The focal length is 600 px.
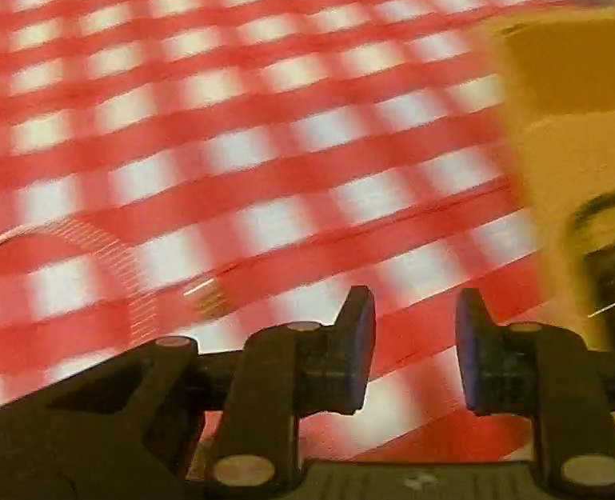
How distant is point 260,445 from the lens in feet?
0.23

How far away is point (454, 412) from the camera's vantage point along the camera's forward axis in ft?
0.78

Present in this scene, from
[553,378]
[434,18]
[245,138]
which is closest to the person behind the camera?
[553,378]

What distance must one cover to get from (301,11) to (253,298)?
0.24m

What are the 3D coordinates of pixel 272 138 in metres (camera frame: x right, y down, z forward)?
(-0.020, -0.061, 0.328)

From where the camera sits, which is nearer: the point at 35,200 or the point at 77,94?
the point at 35,200

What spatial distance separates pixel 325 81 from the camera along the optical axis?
1.185ft

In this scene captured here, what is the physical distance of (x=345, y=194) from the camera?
305mm

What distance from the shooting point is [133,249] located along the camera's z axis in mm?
279

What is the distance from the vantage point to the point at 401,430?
9.10 inches

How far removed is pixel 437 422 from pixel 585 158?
19.1 cm

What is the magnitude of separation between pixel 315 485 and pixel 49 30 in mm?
408

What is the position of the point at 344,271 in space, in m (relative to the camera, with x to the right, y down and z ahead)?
(0.017, 0.010, 0.277)

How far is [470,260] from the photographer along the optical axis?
0.28 meters

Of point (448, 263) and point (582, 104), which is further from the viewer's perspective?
point (582, 104)

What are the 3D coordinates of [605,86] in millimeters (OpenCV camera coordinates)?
(189, -102, 336)

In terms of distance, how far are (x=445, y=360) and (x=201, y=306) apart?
0.356 feet

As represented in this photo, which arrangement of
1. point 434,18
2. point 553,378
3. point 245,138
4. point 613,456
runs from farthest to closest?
point 434,18 > point 245,138 > point 553,378 > point 613,456

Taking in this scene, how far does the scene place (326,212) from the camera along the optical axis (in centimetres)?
29.8

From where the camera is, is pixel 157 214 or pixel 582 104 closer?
pixel 157 214

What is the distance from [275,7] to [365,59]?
86mm

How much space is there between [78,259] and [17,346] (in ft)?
0.17

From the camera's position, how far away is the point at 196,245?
28.3 cm
